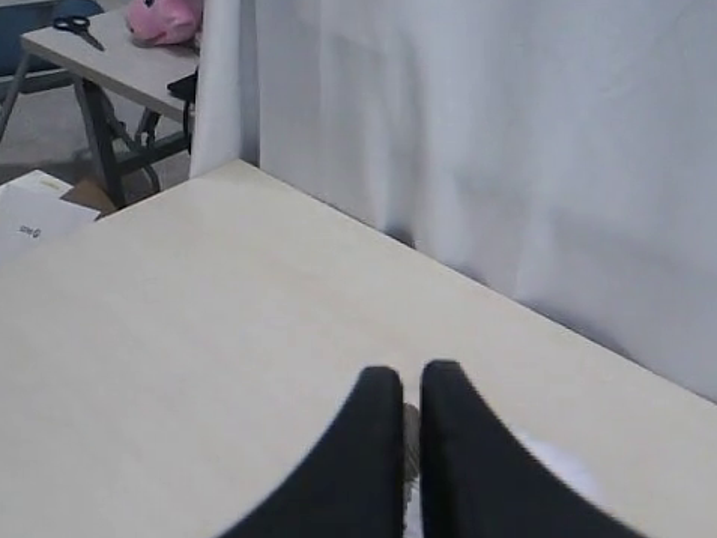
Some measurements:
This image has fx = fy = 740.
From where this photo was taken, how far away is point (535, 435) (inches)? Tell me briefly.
Roughly 24.9 inches.

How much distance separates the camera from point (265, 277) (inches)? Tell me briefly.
31.0 inches.

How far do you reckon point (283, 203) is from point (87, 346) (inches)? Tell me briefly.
~11.8 inches

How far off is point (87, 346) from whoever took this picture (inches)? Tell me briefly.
The depth is 27.5 inches.

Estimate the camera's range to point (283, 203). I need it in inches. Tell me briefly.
Somewhere near 35.5 inches.

